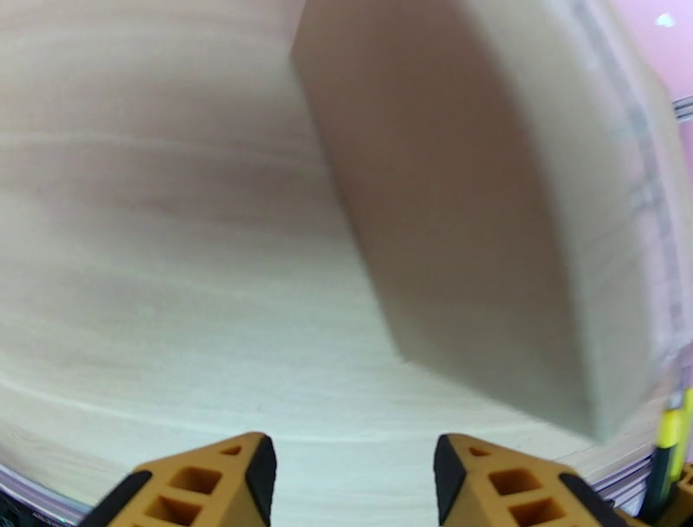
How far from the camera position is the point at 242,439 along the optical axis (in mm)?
82

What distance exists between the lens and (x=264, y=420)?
21.7 cm

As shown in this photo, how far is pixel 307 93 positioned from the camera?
0.219m

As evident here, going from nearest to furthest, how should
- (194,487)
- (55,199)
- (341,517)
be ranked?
1. (194,487)
2. (55,199)
3. (341,517)

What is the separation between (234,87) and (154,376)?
0.196 meters

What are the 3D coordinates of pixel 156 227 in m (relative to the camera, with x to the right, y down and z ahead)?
(-0.121, -0.026, 0.199)

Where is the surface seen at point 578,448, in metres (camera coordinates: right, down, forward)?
(0.255, 0.201, 0.309)

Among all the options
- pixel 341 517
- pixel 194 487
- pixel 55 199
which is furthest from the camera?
pixel 341 517

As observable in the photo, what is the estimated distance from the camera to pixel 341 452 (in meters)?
0.232

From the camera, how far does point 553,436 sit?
29.3 centimetres

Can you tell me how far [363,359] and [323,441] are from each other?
0.211ft

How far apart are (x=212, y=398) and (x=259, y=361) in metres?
0.040

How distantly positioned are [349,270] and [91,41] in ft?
0.908

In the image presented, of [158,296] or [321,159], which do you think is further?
[321,159]

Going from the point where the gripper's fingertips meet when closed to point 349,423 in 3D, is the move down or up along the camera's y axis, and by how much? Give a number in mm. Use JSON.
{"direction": "down", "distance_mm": 56}

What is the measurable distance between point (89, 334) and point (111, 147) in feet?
0.402

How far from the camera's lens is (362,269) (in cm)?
23.5

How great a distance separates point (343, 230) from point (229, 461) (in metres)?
0.177

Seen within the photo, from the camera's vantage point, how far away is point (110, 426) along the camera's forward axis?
0.609ft

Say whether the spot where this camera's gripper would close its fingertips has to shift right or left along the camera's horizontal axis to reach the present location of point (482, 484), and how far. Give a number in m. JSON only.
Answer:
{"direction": "right", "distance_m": 0.025}

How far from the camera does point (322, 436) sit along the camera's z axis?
0.228 metres

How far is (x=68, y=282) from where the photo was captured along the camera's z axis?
0.180 metres

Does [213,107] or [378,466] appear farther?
[378,466]

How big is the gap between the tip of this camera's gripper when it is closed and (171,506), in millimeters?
53

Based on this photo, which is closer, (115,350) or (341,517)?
(115,350)

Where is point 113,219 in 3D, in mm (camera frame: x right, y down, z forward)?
(-151, -32, 190)

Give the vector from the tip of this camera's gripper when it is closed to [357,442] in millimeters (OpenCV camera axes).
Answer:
(1, 72, 145)
